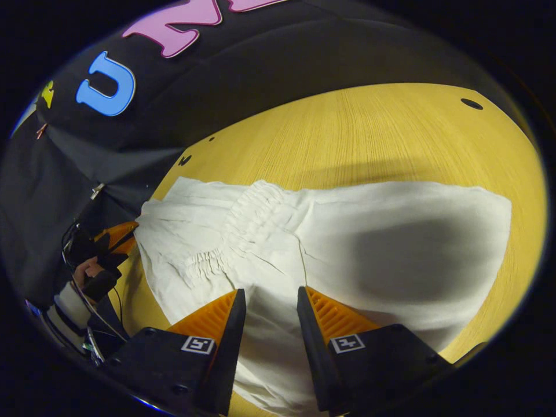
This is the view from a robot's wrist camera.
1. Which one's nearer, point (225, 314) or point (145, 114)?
point (225, 314)
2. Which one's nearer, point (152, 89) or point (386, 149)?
point (386, 149)
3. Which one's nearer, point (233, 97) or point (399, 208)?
point (399, 208)
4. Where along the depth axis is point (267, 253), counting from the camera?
about 7.2 inches
